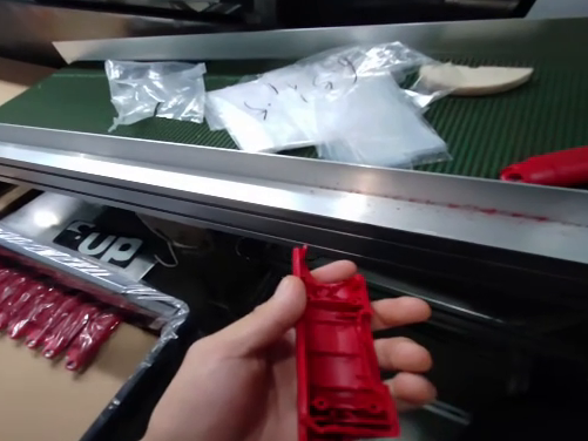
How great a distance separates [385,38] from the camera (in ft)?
1.66

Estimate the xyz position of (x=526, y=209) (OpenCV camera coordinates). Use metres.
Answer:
(0.158, -0.009, 0.293)

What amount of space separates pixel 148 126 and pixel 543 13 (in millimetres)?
493

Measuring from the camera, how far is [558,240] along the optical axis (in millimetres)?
277

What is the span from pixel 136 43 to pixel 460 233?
699mm

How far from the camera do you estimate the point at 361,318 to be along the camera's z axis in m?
0.18

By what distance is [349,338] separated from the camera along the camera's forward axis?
17.9cm

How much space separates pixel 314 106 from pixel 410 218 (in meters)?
0.21

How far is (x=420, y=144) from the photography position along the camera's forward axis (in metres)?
0.37

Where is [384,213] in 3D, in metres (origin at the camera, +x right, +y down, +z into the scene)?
(0.068, -0.007, 0.308)

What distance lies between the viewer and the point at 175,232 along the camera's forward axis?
0.46 m

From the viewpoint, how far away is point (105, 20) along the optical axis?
27.29 inches

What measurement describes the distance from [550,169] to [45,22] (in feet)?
3.18

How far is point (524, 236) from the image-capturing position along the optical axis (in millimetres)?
282

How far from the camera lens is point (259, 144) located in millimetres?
380

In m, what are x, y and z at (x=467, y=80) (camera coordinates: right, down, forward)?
(0.166, -0.182, 0.412)
